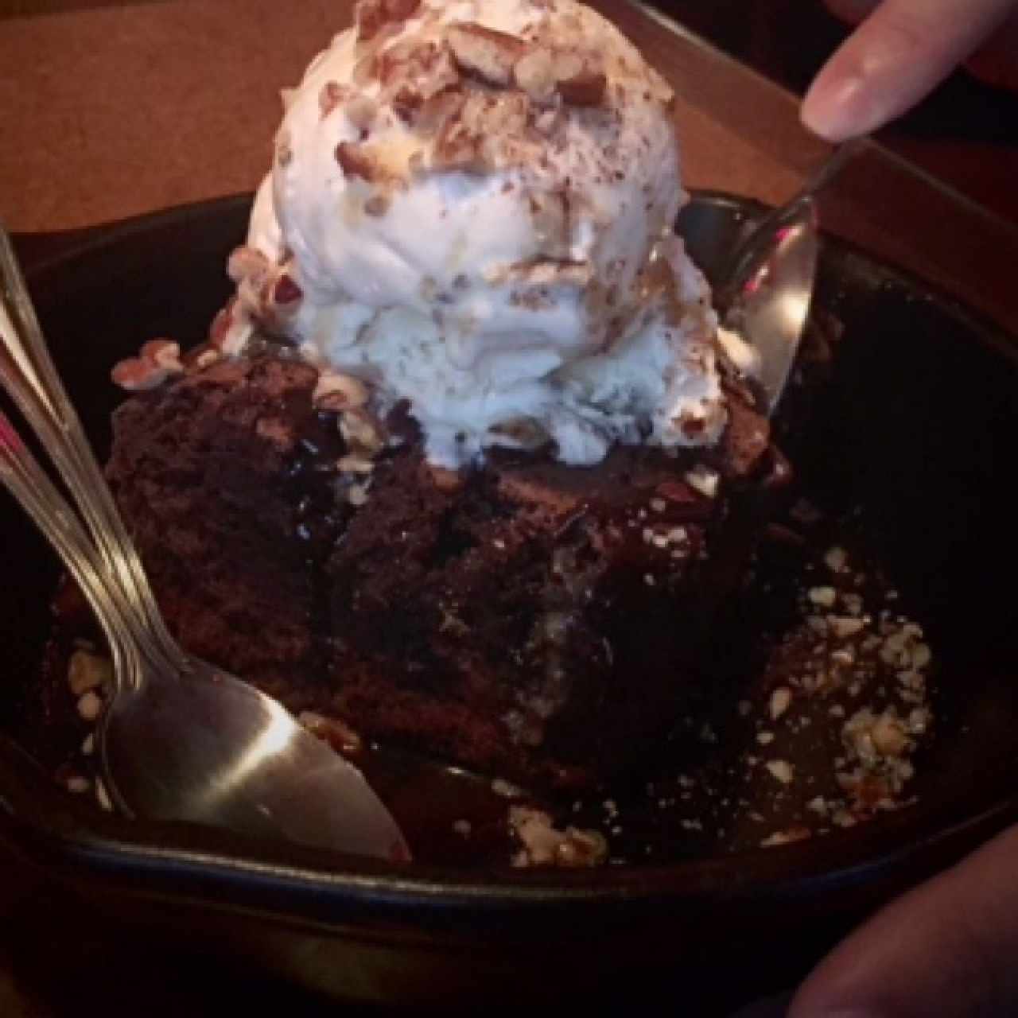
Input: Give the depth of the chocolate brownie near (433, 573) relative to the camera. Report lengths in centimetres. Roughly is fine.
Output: 36cm
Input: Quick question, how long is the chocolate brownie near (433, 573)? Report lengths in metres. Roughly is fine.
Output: 0.09m
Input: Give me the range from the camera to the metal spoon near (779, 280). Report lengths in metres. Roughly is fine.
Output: 0.42m
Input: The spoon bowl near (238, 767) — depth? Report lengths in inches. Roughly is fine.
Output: 14in
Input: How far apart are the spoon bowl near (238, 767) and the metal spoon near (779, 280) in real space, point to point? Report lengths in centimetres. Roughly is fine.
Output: 14cm
